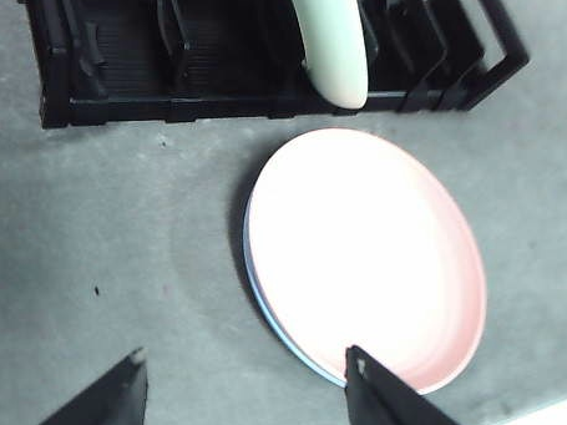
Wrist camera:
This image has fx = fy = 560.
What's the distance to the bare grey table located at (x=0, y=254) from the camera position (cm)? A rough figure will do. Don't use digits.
Thirty-three centimetres.
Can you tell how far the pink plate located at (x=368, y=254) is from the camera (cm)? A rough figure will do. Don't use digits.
Forty-four centimetres.
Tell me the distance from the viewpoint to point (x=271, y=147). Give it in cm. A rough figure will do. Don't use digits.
Forty-five centimetres.
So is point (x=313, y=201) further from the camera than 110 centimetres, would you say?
No.
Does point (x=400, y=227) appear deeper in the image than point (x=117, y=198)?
Yes.
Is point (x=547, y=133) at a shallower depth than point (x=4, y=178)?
No.
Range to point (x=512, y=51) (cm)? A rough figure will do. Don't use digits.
Fifty-one centimetres.
